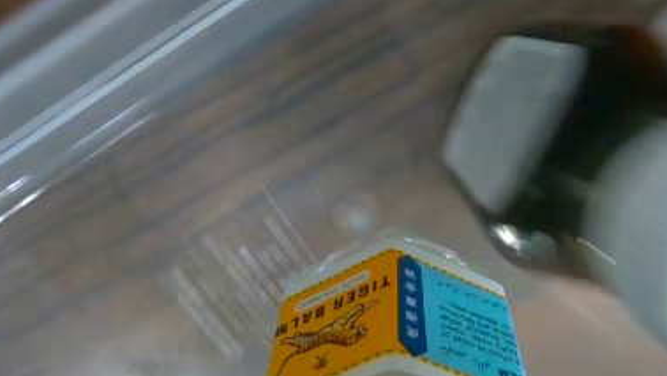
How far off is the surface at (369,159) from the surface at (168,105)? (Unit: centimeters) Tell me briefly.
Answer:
Just about 5.8 centimetres.
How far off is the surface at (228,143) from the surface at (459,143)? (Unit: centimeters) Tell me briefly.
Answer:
Just about 6.7 centimetres.
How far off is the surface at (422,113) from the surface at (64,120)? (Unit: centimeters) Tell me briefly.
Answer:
Just about 10.0 centimetres.
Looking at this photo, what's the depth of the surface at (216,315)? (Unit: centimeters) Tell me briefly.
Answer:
It's roughly 18.4 centimetres from the lens.
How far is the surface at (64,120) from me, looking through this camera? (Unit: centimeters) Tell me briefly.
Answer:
The camera is 17.0 centimetres from the surface at (64,120).
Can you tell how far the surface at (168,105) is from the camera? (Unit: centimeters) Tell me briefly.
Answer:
The camera is 16.8 centimetres from the surface at (168,105).
